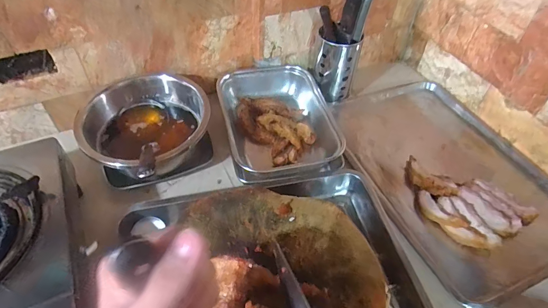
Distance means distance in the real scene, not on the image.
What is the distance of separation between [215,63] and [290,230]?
43.0cm

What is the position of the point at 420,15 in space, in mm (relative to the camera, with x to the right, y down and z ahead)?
(362, -341, 868)

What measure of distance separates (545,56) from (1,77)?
0.971 m

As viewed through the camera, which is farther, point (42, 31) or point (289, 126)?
point (289, 126)

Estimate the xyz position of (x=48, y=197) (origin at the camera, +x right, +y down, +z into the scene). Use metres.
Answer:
(-0.334, 0.064, 0.523)

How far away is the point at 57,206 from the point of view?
51.3 cm

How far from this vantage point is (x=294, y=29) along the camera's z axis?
2.495 ft

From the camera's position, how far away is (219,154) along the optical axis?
2.306 feet

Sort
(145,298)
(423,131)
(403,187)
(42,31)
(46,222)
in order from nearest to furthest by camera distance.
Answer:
(145,298) → (46,222) → (42,31) → (403,187) → (423,131)

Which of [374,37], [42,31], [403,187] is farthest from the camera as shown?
[374,37]

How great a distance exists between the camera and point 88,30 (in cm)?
61.8

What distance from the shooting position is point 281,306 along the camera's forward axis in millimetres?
413

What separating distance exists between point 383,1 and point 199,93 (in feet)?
1.592

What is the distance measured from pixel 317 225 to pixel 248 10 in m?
0.460

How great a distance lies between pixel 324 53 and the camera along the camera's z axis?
0.747 metres

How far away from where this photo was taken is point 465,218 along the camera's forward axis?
61.3 centimetres

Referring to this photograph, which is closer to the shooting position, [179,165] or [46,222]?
[46,222]

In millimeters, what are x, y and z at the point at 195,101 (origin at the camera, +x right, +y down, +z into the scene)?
(-148, -99, 662)

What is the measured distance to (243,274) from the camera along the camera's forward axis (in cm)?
39.2

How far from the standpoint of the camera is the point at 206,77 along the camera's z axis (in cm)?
79.6

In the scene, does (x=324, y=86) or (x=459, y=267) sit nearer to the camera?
(x=459, y=267)

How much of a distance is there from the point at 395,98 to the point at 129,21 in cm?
62.6

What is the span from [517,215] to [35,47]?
879mm
